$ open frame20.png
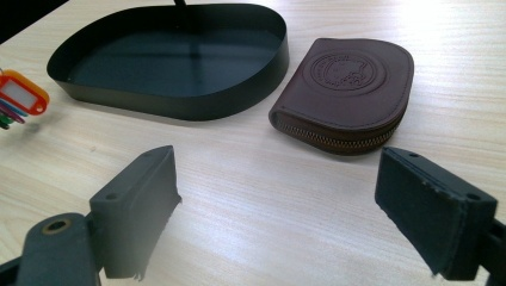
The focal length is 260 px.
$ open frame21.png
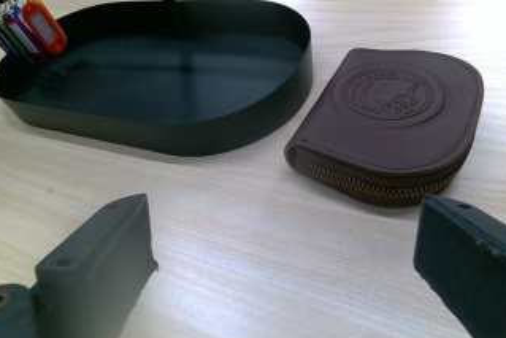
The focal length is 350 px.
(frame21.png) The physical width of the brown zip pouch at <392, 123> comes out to 8 cm.
